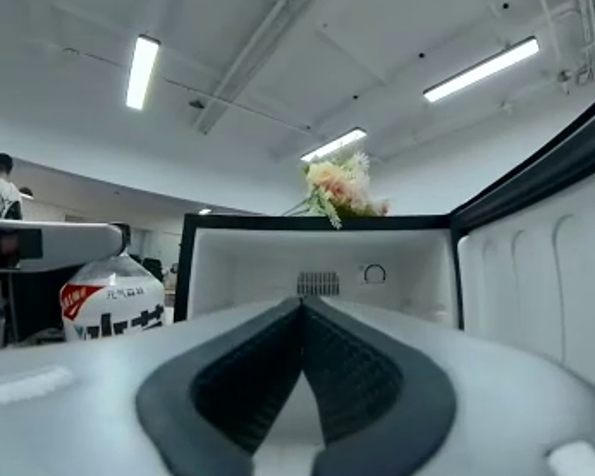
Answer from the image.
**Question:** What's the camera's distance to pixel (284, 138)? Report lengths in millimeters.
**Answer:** ~4427 mm.

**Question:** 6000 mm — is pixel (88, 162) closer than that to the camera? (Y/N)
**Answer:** Y.

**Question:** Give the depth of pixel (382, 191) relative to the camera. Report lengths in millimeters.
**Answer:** ~4553 mm.

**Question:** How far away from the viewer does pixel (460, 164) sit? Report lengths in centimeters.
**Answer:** ~340.4 cm.

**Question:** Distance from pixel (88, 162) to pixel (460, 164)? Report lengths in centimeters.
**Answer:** ~553.8 cm.

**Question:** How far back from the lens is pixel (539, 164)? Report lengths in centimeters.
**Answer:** ~14.1 cm.

